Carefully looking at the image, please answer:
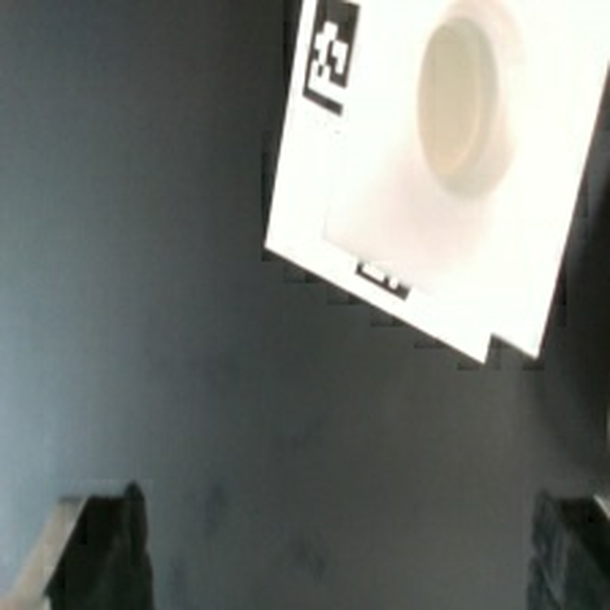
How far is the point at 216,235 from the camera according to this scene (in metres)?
0.165

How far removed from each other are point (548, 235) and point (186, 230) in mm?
121

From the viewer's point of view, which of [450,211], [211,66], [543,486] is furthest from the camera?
[543,486]

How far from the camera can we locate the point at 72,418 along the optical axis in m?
0.174

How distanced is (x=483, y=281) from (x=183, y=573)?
0.142 meters

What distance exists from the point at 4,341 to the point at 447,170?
0.554 feet

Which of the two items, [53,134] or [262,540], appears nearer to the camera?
[53,134]

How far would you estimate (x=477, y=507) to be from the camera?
181 millimetres

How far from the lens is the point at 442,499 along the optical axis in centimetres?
18.1

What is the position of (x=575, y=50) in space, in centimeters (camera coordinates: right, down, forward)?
(6.0, -3.1, 9.6)

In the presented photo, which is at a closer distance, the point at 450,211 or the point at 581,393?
the point at 450,211

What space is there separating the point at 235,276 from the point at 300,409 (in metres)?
0.040

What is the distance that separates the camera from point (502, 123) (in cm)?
10.7

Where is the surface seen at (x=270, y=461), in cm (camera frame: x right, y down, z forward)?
(-1.6, 3.8, 17.8)

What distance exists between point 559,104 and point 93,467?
0.177 meters

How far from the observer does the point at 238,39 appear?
155mm

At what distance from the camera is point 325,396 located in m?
0.174

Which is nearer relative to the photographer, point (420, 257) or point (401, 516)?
point (420, 257)

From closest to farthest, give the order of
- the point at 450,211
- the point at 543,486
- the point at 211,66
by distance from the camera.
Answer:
the point at 450,211 → the point at 211,66 → the point at 543,486

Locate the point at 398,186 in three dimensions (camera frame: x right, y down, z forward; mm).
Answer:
(21, -15, 99)

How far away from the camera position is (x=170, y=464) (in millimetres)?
177

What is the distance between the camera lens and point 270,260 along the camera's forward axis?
0.545 feet

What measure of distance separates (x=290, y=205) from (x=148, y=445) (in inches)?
3.17
